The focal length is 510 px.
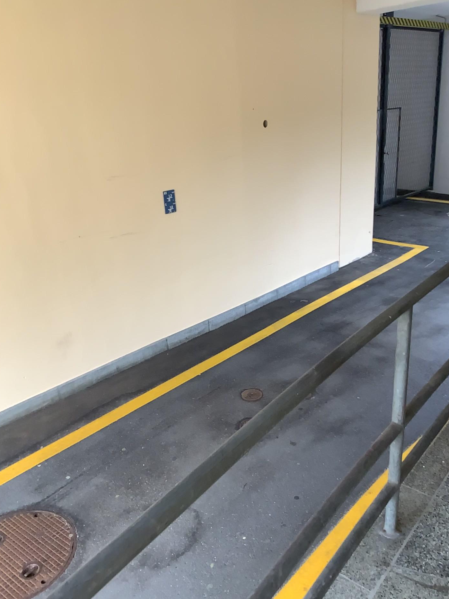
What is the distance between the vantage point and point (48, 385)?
15.3ft

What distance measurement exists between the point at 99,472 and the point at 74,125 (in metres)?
2.79

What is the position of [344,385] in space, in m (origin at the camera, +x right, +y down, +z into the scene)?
(1.07, 0.77, 4.58)

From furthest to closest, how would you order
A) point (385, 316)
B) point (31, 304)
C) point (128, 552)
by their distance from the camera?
point (31, 304) → point (385, 316) → point (128, 552)

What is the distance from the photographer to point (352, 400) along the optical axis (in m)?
4.34

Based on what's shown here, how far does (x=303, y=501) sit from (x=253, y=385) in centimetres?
146

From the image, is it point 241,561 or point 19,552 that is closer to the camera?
point 241,561

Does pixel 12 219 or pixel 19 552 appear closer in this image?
pixel 19 552

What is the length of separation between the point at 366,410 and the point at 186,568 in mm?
1970

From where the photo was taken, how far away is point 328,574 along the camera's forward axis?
1.74m

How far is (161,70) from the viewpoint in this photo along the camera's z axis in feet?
15.6

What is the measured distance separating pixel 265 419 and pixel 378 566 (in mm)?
1121

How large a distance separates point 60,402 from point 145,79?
120 inches

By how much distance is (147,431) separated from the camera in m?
4.20

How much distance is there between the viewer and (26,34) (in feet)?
12.6

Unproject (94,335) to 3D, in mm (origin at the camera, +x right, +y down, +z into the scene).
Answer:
(-1240, 342, 4882)

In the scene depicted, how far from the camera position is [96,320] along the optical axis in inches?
191

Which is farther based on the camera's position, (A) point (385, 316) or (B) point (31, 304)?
(B) point (31, 304)

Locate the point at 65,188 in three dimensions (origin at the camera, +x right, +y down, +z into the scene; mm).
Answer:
(-1353, -945, 4346)

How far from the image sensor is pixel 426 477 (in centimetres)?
214

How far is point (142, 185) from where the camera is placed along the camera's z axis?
4876mm

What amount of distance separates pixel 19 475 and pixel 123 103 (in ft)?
10.5

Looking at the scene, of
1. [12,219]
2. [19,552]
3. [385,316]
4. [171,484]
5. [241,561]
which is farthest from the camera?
[12,219]
